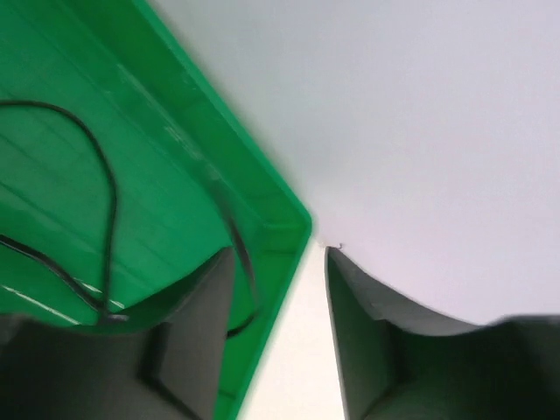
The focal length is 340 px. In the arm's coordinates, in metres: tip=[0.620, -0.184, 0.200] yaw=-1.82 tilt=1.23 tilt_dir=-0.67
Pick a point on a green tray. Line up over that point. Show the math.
Green tray: at (101, 59)
Going straight down, the gripper lands at: (106, 260)
Offset right in the image ≈ -0.017 m
Offset up in the image ≈ 0.164 m
Image right, in the arm's axes = (cos(yaw), sin(yaw)) = (cos(-1.82), sin(-1.82)) = (-0.247, -0.969)
Image up, in the arm's axes = (-sin(yaw), cos(yaw)) = (0.969, -0.247)
Move = offset right * image right + offset up * image up = -0.017 * (-0.247, -0.969) + 0.164 * (0.969, -0.247) = (0.163, -0.024) m
Goal = tip + move = (0.620, -0.184) + (0.163, -0.024) = (0.783, -0.208) m
Distance to move = sqrt(0.163^2 + (-0.024)^2) = 0.165 m
Lined up to begin with (within 0.02 m)? 0.165 >= 0.02, so no
